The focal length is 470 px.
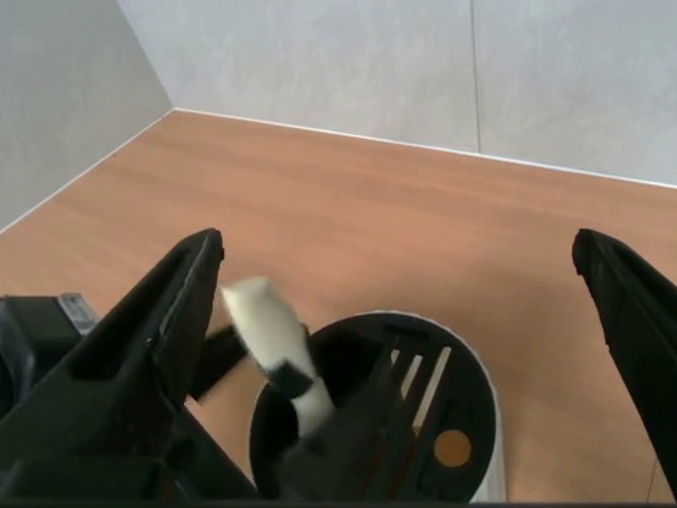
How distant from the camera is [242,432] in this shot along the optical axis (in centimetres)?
50.2

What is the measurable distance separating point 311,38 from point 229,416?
56.7cm

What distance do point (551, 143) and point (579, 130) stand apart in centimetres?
4.4

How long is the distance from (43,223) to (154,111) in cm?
33.2

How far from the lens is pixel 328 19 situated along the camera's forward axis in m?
0.693

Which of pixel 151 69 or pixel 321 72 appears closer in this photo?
pixel 321 72

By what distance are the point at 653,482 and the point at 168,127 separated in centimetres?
107.3

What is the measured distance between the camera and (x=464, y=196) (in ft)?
2.263

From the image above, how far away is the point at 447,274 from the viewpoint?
0.601m

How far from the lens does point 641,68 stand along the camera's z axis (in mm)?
493

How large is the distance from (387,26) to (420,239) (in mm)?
299

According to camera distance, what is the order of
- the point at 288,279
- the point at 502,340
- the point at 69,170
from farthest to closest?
the point at 69,170 > the point at 288,279 > the point at 502,340

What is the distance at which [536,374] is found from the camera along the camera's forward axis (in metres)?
0.471

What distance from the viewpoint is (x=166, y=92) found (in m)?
1.082

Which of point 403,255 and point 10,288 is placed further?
point 10,288

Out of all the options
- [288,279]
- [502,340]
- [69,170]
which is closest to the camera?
[502,340]

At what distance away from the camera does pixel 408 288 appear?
0.601m

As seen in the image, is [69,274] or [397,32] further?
[69,274]

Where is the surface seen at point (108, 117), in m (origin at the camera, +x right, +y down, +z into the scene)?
(-0.480, -0.287, 1.005)

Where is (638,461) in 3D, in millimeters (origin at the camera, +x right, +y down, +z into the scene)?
(263, 182, 392)

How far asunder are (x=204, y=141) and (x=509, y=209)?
655 millimetres

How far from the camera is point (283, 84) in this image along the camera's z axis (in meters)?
0.848

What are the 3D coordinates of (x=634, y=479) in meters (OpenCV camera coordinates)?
(0.254, 0.194, 0.383)
